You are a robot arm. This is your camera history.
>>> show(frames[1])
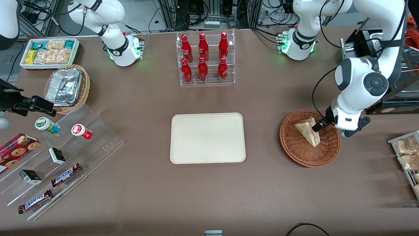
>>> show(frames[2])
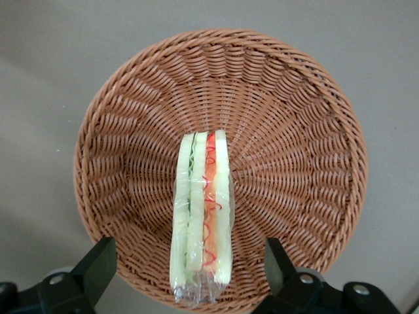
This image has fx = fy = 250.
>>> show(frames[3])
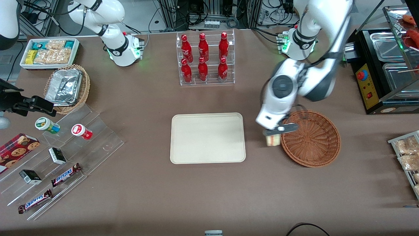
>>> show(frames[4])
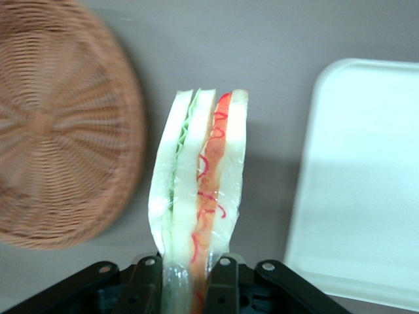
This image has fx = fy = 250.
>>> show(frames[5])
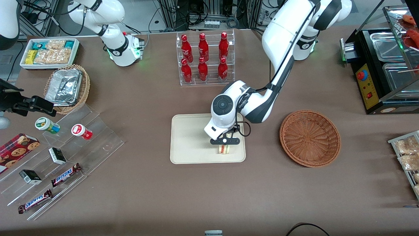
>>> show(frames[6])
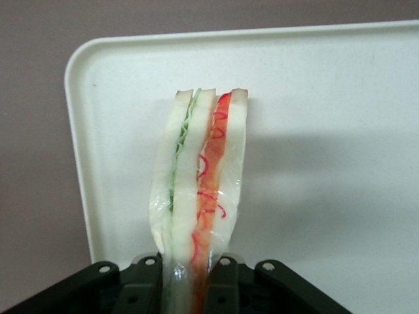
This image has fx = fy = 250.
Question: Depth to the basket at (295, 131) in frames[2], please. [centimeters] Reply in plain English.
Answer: Depth: 28.6cm.

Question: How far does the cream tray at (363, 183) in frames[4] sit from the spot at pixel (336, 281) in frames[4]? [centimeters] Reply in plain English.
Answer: Somewhere around 12.2cm.

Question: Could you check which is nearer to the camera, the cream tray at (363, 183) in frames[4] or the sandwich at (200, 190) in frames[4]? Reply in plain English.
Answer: The sandwich is nearer the lens.

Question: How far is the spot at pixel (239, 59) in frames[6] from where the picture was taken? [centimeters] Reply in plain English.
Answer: 19.4cm or so.

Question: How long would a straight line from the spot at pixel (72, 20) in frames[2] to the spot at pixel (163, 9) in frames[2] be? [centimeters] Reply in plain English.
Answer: Close to 10.2cm.

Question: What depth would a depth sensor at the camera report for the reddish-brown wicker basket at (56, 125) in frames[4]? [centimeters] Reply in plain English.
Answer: Roughly 31.0cm from the viewpoint.

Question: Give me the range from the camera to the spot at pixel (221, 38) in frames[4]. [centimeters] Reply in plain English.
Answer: It's about 27.7cm away.

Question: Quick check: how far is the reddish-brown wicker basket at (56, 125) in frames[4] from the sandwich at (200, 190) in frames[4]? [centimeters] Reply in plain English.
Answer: Best guess: 26.2cm.

